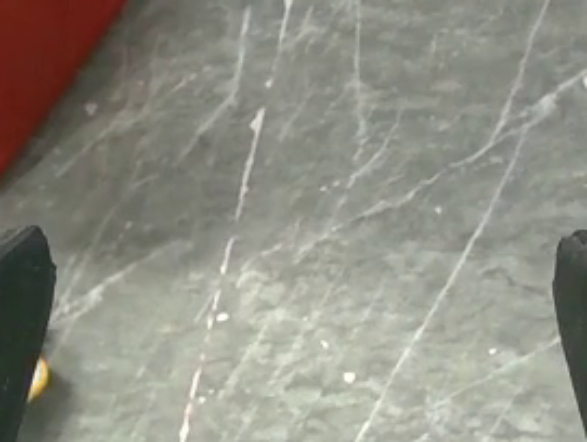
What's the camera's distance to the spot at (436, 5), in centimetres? It's 67.1 centimetres away.
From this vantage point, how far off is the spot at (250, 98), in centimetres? Somewhere near 71.1 centimetres.
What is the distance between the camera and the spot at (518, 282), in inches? I'd say 22.1 inches.
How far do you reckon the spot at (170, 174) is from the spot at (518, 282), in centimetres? It's about 30.6 centimetres.
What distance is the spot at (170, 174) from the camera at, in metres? Approximately 0.716 metres.
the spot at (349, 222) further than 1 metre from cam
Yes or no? no
